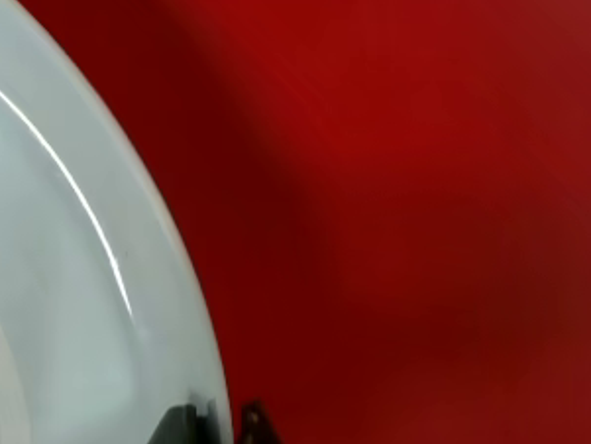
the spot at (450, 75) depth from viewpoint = 9.7 cm
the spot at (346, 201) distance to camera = 10.0 cm
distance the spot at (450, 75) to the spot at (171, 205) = 4.6 cm
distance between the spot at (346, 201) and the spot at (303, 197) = 0.7 cm
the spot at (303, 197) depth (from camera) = 9.9 cm
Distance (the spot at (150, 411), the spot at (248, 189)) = 4.0 cm
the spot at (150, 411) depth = 10.3 cm
